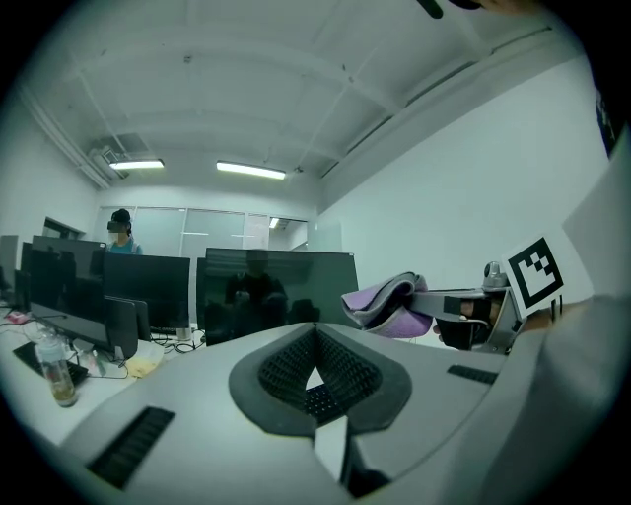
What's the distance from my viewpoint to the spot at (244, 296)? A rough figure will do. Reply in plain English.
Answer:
In camera coordinates, the spot at (244, 296) has a depth of 0.5 m.
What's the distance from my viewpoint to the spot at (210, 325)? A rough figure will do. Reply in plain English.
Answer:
In camera coordinates, the spot at (210, 325) has a depth of 0.4 m.
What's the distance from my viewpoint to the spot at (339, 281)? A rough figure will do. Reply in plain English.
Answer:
In camera coordinates, the spot at (339, 281) has a depth of 0.7 m.
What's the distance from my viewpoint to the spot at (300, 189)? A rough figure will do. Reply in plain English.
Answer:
In camera coordinates, the spot at (300, 189) has a depth of 3.7 m.
